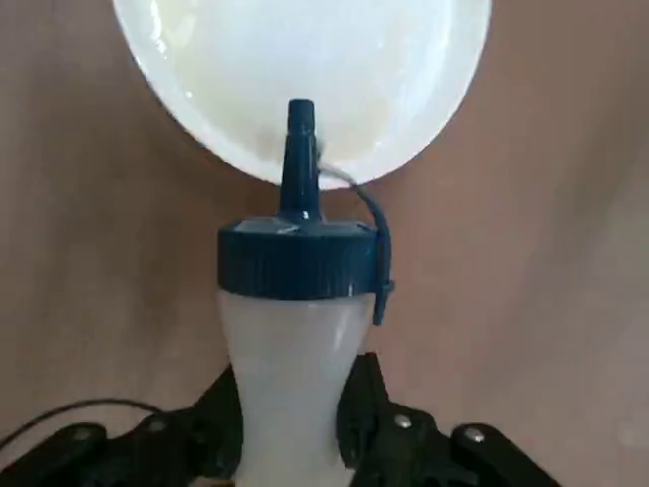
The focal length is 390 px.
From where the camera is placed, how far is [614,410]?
46.7 cm

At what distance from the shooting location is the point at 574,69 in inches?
10.82

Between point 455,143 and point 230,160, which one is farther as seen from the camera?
point 455,143

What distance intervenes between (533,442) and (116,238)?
453 millimetres

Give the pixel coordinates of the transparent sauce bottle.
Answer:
(294, 344)

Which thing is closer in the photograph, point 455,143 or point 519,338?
point 455,143

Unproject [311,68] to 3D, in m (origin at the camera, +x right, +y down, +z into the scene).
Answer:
(-0.008, -0.090, 0.196)

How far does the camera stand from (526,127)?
10.85 inches

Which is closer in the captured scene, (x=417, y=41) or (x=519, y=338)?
(x=417, y=41)

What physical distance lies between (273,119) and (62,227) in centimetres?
11.5

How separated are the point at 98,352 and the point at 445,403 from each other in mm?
273

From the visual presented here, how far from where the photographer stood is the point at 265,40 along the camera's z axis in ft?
0.605

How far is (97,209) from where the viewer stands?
0.191 metres

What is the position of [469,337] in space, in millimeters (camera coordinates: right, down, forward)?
(117, 74, 324)

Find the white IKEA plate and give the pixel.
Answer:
(305, 62)

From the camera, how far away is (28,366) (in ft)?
0.664

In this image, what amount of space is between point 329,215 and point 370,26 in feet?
0.340

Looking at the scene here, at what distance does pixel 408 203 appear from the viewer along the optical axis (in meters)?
0.258

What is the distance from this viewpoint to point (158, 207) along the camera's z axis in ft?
0.660
